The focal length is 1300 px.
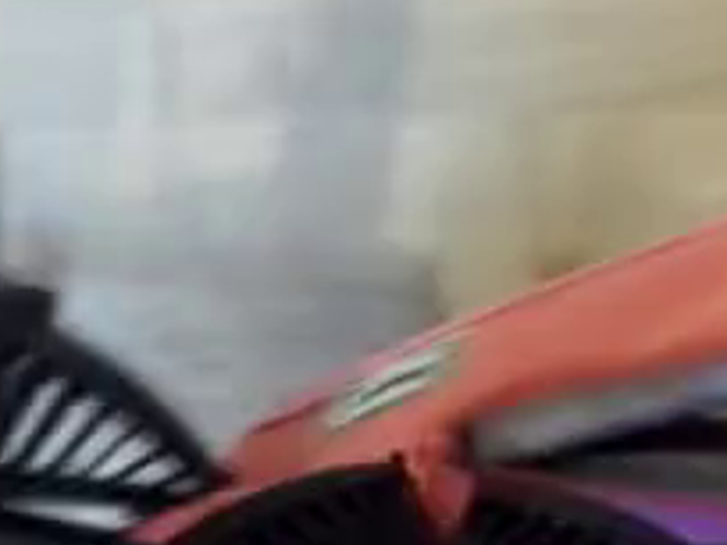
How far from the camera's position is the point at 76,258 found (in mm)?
410

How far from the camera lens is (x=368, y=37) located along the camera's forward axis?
35.8 cm

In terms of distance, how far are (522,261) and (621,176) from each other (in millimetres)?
33

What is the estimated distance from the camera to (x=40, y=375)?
0.24m

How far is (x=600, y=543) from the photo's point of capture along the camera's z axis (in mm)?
152

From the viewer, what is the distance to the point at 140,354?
396 mm

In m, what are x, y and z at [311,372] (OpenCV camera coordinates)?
(-0.014, 0.028, 0.363)

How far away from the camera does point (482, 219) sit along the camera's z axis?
0.34 m

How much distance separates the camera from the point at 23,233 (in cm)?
42.3

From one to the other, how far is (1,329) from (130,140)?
0.574 ft

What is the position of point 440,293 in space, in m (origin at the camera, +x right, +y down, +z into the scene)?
(0.020, 0.006, 0.343)

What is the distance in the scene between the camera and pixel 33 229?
1.380 ft

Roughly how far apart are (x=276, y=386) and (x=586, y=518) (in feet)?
0.72

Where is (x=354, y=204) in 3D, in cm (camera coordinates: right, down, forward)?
(-0.2, -1.8, 35.8)

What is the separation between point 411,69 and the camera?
350mm

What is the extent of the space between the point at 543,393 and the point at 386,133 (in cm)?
14.0
